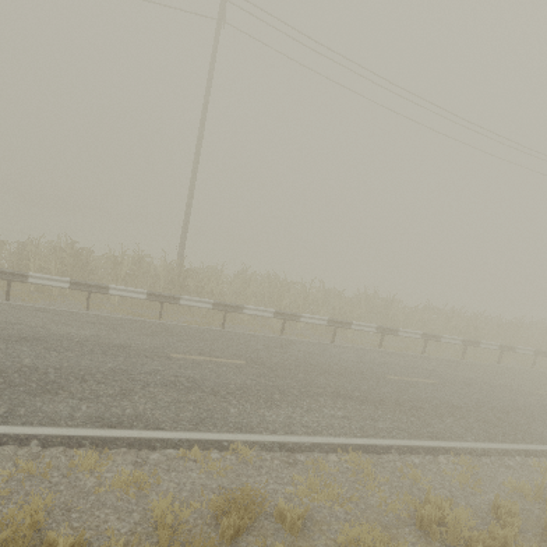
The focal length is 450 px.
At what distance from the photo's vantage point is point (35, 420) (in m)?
6.69

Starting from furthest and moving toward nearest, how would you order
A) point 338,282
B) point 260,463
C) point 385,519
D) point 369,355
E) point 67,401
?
point 338,282 > point 369,355 > point 67,401 > point 260,463 > point 385,519

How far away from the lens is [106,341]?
34.9ft

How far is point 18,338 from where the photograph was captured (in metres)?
9.73

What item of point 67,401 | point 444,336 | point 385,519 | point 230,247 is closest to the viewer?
point 385,519

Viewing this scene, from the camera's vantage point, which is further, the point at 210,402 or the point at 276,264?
the point at 276,264

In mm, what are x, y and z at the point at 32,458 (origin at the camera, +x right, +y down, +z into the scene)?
(-3149, 2475, 5987)

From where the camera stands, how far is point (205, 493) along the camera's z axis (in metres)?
5.83

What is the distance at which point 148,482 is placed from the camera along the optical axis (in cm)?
589

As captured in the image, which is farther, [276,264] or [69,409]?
[276,264]

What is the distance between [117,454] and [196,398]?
213 centimetres

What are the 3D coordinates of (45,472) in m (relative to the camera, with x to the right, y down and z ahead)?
(-2.82, 2.51, 5.62)

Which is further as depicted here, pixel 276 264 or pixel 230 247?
pixel 230 247

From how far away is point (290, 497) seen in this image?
6024 mm

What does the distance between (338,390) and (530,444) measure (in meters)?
4.55

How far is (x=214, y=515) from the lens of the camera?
539 centimetres

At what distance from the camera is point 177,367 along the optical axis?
9.74 m

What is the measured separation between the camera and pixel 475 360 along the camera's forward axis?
711 inches

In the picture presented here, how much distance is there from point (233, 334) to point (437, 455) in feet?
24.5
